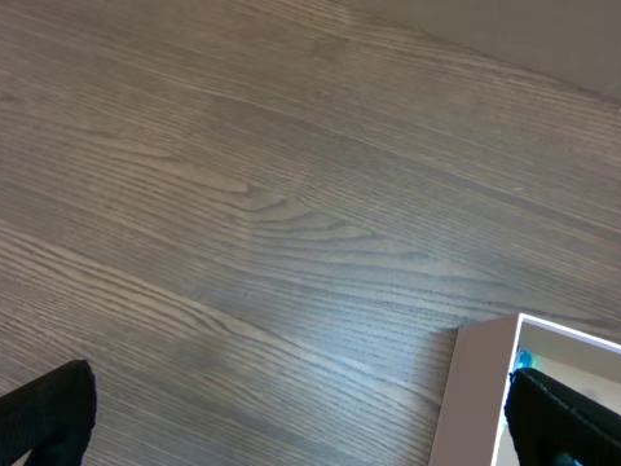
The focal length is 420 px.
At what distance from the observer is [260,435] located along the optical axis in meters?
0.346

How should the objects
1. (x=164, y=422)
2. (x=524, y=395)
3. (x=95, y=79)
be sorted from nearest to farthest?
1. (x=524, y=395)
2. (x=164, y=422)
3. (x=95, y=79)

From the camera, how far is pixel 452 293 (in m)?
0.395

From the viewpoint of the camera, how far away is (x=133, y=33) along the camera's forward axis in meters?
0.461

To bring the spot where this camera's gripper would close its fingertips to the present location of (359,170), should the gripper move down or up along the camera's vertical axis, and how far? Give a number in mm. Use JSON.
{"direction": "up", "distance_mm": 98}

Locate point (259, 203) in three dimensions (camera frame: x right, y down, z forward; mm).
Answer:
(-50, -28, 409)

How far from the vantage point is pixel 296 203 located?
41.2cm

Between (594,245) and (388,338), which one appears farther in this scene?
(594,245)

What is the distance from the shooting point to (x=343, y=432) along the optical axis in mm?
351

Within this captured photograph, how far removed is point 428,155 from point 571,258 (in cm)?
17.2

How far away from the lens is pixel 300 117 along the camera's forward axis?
44.2 centimetres

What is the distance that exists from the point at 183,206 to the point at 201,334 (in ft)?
0.402

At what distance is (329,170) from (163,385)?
25.0 cm

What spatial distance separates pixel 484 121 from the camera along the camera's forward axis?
457mm

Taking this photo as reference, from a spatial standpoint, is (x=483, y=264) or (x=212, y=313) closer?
(x=212, y=313)

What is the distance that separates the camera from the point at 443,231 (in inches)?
16.31

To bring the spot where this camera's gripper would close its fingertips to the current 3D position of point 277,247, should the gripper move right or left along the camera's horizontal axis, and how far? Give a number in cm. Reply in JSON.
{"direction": "left", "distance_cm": 2.9}

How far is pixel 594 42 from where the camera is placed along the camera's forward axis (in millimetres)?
420

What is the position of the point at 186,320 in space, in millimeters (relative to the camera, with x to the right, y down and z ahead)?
(-109, 77, 370)

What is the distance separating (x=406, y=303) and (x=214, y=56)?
33.1 centimetres

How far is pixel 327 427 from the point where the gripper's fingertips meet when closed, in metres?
0.288

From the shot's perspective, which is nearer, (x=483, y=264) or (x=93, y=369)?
(x=93, y=369)

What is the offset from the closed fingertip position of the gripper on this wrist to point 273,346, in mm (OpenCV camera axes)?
(-30, 65, 273)

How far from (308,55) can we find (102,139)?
0.776ft

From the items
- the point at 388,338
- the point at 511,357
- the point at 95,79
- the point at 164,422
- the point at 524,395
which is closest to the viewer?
the point at 524,395

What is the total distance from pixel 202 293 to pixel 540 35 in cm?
42.7

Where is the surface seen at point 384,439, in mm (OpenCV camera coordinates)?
(63, 174, 352)
